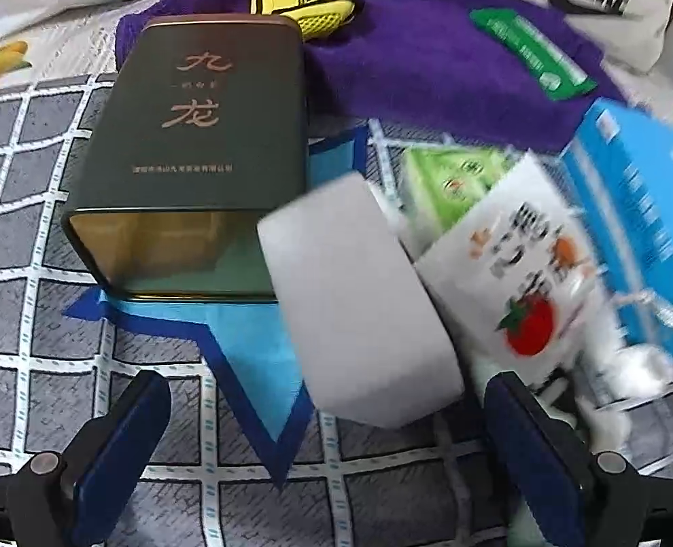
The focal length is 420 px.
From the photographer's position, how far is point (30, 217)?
0.157 m

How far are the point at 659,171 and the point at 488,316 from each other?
0.149m

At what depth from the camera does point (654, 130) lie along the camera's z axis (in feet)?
0.614

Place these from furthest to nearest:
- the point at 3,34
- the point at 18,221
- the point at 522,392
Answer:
the point at 3,34
the point at 18,221
the point at 522,392

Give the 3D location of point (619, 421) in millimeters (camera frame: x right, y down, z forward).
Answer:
(120, 64, 140)

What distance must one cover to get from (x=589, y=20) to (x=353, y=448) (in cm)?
47.2

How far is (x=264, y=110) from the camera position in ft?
0.437

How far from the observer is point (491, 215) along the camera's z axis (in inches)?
5.07

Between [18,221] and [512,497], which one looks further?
[18,221]

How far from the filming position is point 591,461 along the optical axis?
69mm

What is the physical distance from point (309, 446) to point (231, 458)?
28 millimetres

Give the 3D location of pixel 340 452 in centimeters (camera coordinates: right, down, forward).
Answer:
(0.2, 6.3, 13.9)

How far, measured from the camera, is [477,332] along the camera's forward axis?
0.124 meters

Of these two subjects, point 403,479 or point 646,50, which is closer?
point 403,479

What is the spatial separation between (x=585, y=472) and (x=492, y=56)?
12.67 inches

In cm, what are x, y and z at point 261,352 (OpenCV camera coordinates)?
(-2.8, 3.0, 15.5)

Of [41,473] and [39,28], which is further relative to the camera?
[39,28]

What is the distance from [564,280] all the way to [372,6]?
11.55 inches

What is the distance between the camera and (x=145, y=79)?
13.4 centimetres

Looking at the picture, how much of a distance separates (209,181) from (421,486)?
0.411 ft

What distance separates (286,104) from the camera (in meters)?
0.138

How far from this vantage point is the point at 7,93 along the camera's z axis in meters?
0.180

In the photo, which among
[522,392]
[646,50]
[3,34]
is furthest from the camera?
[646,50]
